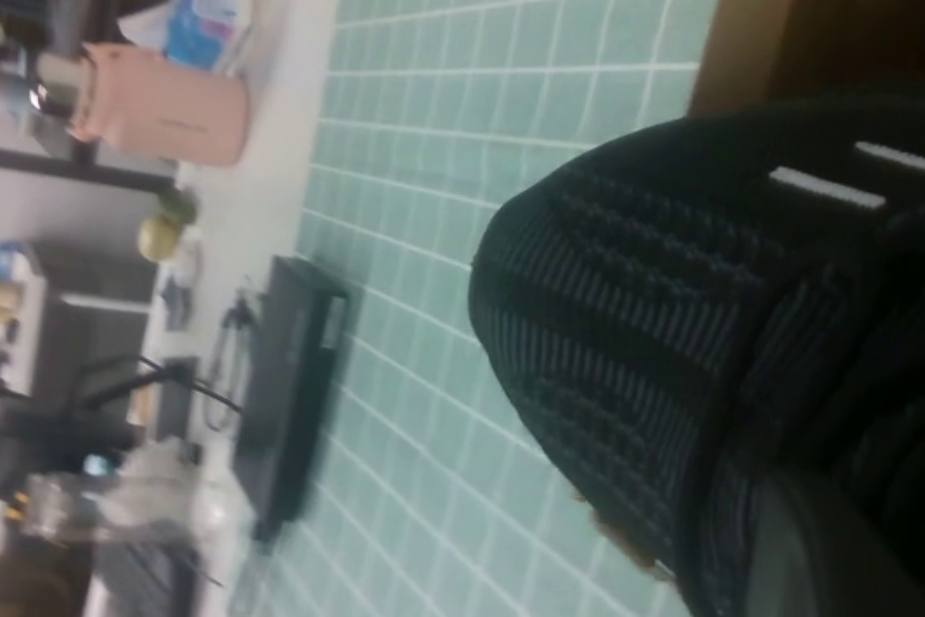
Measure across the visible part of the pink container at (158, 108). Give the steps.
True size ≈ 11.5 cm
Edges: (153, 155), (170, 63)
Apparent size = √((170 − 153)² + (155 − 63)²) = 94 px
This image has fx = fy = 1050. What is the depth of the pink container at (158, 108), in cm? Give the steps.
Distance from the camera = focal length × true size ÷ apparent size = 1050 × 11.5 ÷ 94 = 128.5 cm
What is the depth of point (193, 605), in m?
1.223
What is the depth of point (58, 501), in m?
1.161
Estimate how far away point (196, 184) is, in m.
1.527
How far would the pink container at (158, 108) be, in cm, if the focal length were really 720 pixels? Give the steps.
Distance from the camera = focal length × true size ÷ apparent size = 720 × 11.5 ÷ 94 = 88.1 cm
